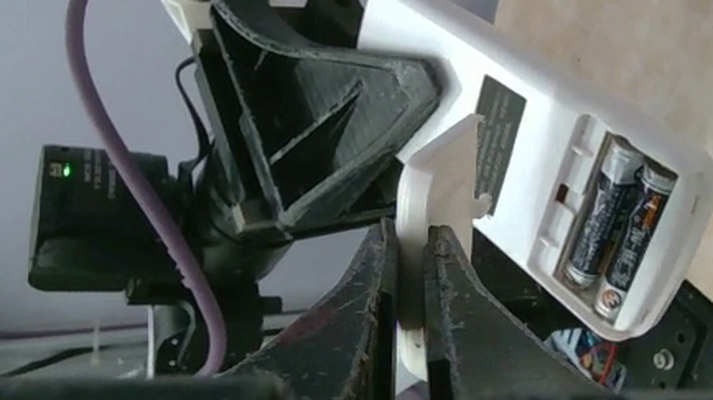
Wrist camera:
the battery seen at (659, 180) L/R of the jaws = right
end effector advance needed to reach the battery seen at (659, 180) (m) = 0.016
